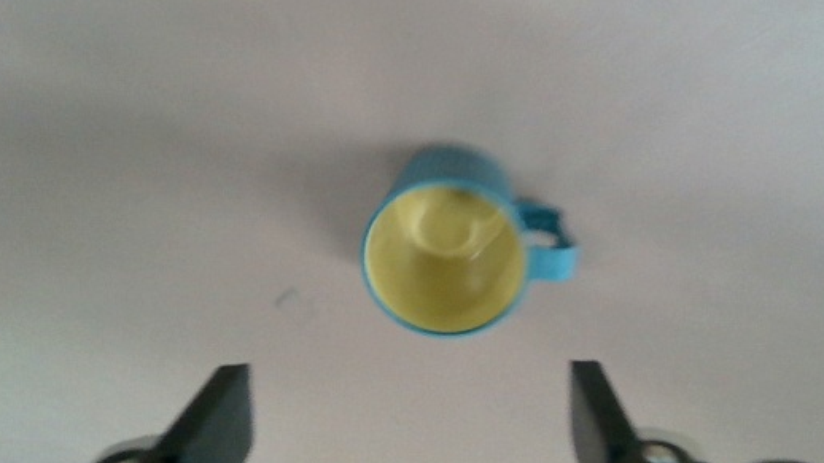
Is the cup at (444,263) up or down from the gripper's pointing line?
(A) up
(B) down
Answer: B
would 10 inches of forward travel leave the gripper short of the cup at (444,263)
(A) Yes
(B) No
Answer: B
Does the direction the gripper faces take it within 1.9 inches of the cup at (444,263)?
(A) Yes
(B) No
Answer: A
